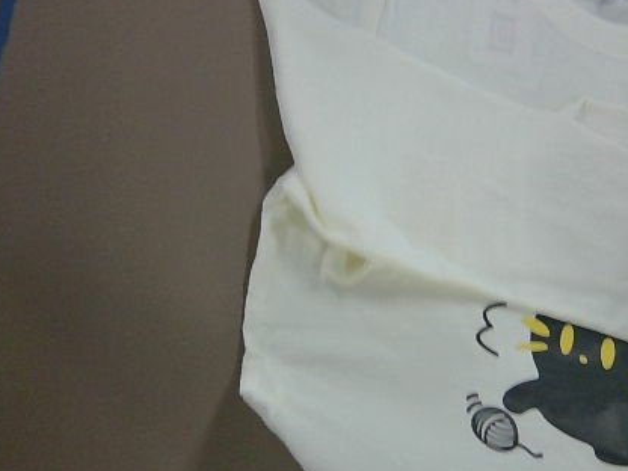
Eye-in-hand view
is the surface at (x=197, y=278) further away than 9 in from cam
yes

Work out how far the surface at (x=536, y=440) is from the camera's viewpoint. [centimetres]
40.3 cm

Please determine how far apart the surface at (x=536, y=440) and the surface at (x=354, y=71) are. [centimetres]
25.7 cm

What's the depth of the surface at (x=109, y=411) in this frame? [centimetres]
40.3 cm

